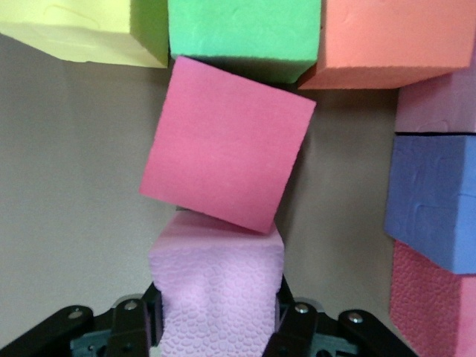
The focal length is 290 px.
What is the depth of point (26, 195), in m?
0.18
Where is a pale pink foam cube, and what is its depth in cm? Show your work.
Pixel: (217, 269)
Edges: (155, 284), (280, 284)
Apparent size = 280 - 155 = 125 px
True size ~ 5.4 cm
Depth = focal length * true size / apparent size = 290 * 5.4 / 125 = 12.5 cm
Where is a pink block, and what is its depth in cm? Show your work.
Pixel: (230, 133)
Edges: (202, 212), (246, 79)
Apparent size = sqrt((246 - 202)**2 + (212 - 79)**2) = 140 px
True size ~ 5.7 cm
Depth = focal length * true size / apparent size = 290 * 5.7 / 140 = 11.8 cm
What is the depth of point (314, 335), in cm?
10.0
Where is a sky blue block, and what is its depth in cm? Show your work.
Pixel: (430, 216)
Edges: (430, 136), (430, 258)
Apparent size = 258 - 136 = 122 px
True size ~ 6.1 cm
Depth = focal length * true size / apparent size = 290 * 6.1 / 122 = 14.5 cm
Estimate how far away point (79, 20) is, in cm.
11.1
